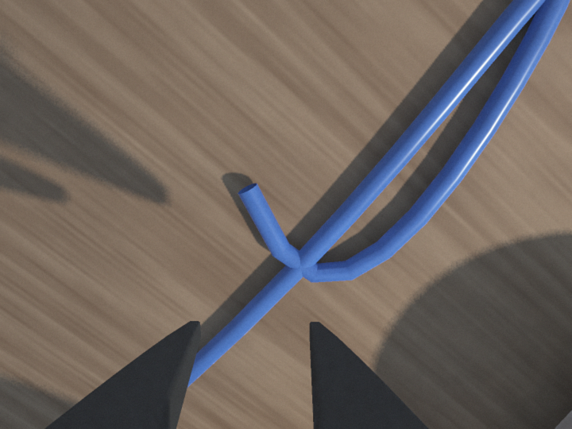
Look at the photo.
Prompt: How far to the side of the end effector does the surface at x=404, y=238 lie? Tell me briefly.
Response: Approximately 4.5 centimetres right.

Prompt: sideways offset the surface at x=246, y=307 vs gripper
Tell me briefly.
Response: 0.6 centimetres left or so.

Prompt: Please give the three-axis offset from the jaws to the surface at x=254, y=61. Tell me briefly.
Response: 0.2 centimetres left, 6.5 centimetres up and 4.1 centimetres forward in the gripper frame.

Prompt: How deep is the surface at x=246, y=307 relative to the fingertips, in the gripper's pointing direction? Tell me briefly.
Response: I'd say 3.7 centimetres.

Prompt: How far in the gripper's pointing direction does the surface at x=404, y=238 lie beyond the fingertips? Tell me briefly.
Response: 3.4 centimetres from the fingertips.

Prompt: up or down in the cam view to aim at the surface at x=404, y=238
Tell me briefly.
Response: Head up to aim at the surface at x=404, y=238.

